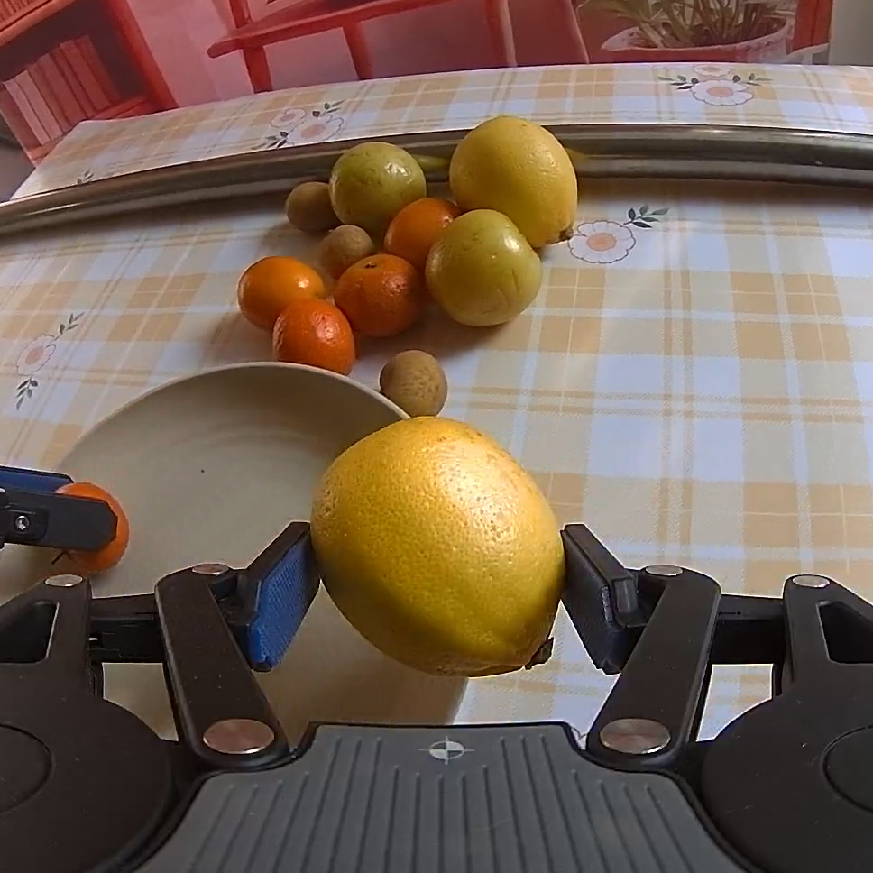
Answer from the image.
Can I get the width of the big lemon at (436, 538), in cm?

5.3 centimeters.

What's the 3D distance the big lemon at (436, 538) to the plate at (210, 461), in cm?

17.2 centimeters.

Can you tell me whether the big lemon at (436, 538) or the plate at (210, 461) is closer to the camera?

The big lemon.

